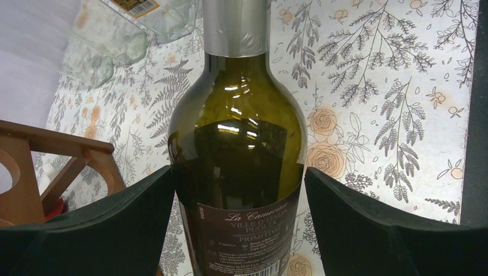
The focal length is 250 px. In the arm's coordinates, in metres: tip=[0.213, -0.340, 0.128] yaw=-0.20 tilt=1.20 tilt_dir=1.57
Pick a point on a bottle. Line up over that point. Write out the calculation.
Bottle: at (237, 129)
Going straight down, the gripper lands at: (241, 171)
Error right in the picture ≈ 0.022 m
Error up in the picture ≈ 0.011 m
Picture right, in the arm's axes = (cos(yaw), sin(yaw)) = (cos(-0.20), sin(-0.20)) = (0.980, -0.199)
Picture up, in the arm's axes = (-sin(yaw), cos(yaw)) = (0.199, 0.980)
Move = error right × picture right + error up × picture up = 0.022 × (0.980, -0.199) + 0.011 × (0.199, 0.980) = (0.024, 0.006) m
Target = tip + move = (0.213, -0.340) + (0.024, 0.006) = (0.237, -0.334) m
Length of the move = √(0.024² + 0.006²) = 0.025 m
Lined up before the move (within 0.02 m)? 0.025 ≥ 0.02, so no
